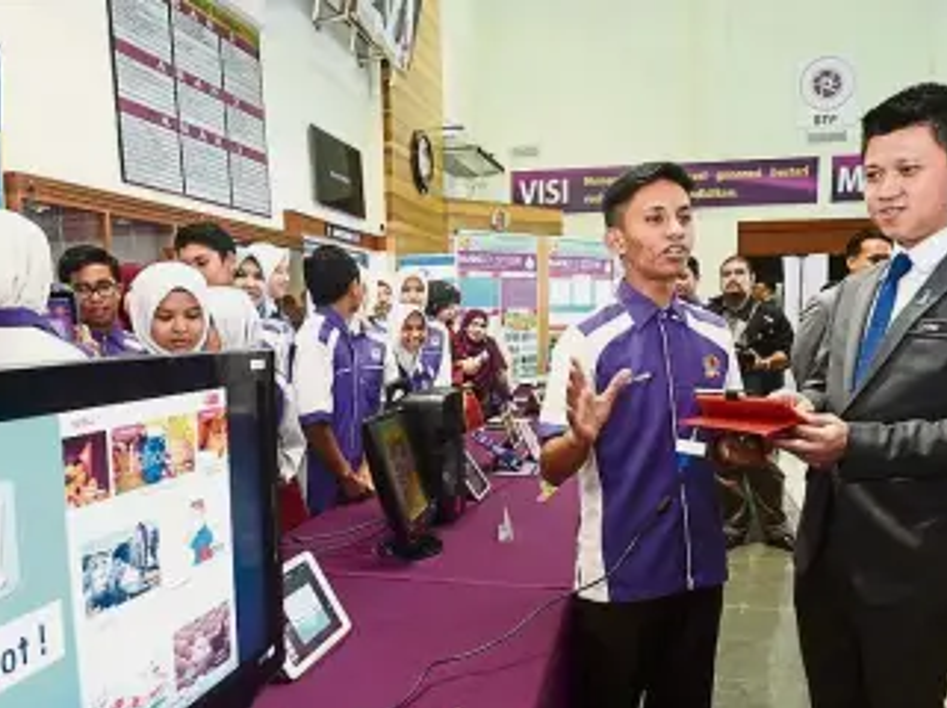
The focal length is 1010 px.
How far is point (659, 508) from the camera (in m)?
2.024
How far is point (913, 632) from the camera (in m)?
1.894
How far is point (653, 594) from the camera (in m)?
2.025
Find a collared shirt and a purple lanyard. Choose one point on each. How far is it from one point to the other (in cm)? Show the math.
Collared shirt: at (647, 446), depth ≈ 203.8 cm
Purple lanyard: at (4, 317), depth ≈ 213.6 cm
Difference across the image ≈ 138.1 cm
Depth difference = 213.6 − 203.8 = 9.8 cm
Straight-line distance = √(difference across the image² + depth difference²) = √(138.1² + 9.8²) = 138.4 cm
